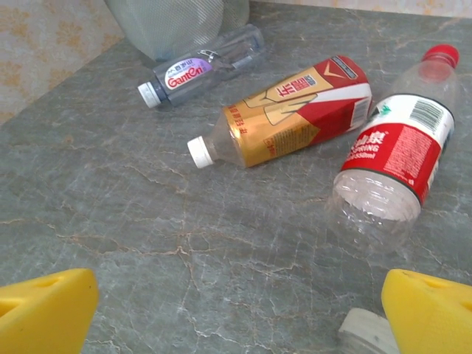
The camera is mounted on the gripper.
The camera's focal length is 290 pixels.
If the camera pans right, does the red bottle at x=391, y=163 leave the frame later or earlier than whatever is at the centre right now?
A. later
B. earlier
A. later
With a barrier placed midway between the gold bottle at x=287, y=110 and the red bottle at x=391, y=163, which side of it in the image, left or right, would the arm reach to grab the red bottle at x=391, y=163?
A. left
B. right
B. right
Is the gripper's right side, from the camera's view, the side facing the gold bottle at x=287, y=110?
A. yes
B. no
A. yes
